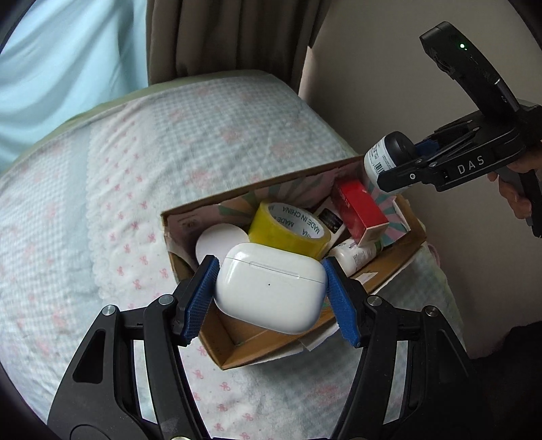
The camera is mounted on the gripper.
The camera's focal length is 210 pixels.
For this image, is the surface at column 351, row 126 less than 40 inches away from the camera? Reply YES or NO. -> YES.
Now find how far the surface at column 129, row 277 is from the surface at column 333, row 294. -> Approx. 11.6 inches.
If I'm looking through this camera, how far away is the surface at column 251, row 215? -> Approx. 11.2 inches.
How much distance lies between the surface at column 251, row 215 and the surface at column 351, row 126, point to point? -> Approx. 21.5 inches.
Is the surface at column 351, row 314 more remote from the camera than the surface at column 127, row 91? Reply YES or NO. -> NO.
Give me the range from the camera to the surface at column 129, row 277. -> Approx. 9.7 inches.
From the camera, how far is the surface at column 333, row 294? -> Approx. 3.5 inches.
